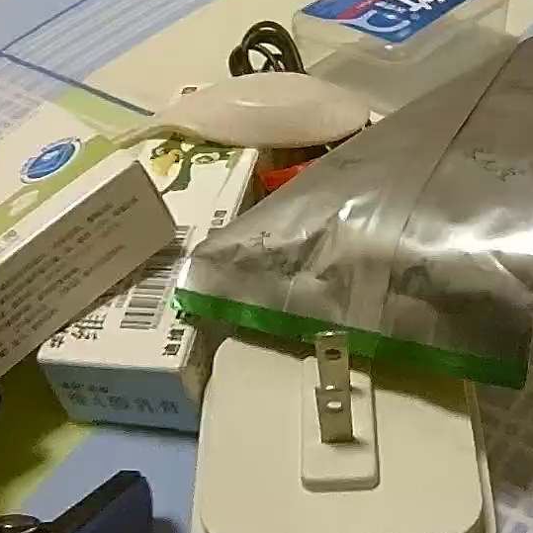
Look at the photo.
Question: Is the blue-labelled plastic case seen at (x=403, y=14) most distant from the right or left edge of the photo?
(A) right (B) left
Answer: B

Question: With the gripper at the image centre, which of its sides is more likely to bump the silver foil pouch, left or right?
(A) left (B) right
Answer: B

